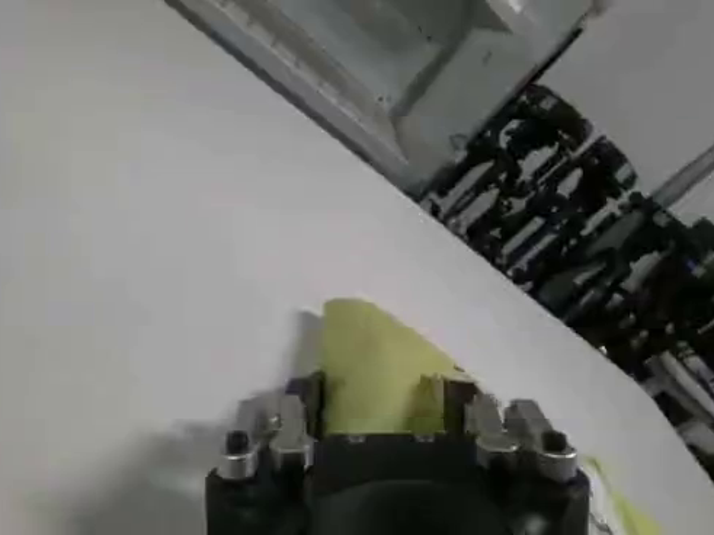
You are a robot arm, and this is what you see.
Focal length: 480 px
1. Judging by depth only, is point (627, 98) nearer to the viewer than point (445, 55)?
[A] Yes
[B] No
[B]
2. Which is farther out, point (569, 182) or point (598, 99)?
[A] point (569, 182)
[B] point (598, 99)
[B]
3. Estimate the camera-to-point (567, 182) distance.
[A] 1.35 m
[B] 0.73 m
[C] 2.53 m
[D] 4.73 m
[A]
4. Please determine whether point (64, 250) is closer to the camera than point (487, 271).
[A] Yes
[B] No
[A]
